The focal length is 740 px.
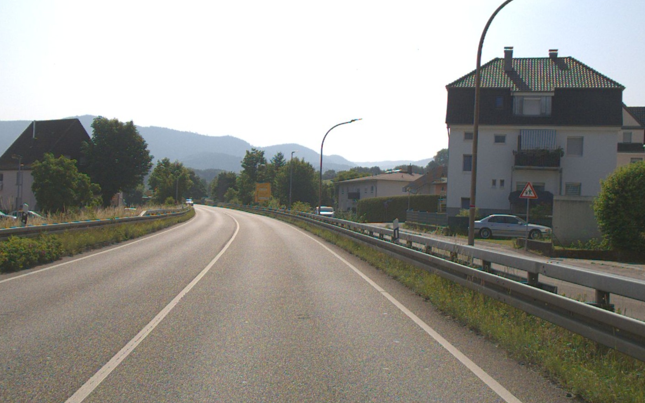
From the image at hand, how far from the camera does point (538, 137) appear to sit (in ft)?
178

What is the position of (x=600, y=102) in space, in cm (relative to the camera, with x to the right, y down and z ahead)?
(2024, -689, 5439)

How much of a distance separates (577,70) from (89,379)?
5678 cm

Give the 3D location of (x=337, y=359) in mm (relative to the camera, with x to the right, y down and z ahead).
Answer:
(150, 1519, 7463)

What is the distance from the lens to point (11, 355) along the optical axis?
24.7 ft

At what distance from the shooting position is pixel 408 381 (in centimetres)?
655

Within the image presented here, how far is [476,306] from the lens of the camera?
10.6 metres

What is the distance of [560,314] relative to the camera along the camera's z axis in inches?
300

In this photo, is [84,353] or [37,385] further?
[84,353]

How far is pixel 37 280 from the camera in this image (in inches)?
583

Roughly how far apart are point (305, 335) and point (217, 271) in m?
8.54

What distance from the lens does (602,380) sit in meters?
5.97

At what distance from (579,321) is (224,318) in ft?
16.0

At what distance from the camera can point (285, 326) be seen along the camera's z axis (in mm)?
9450

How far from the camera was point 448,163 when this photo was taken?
186ft

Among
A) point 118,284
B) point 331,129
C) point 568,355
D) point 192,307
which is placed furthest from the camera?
point 331,129

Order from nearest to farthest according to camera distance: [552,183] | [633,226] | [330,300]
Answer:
[330,300] < [633,226] < [552,183]

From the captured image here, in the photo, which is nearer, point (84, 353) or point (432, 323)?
point (84, 353)

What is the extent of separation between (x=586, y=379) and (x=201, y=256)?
55.2 feet

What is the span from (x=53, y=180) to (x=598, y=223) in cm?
4131

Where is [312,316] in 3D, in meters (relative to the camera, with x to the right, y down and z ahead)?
(-0.14, 1.53, 10.39)

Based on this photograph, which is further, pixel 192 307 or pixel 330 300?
pixel 330 300

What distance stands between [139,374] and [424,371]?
266cm
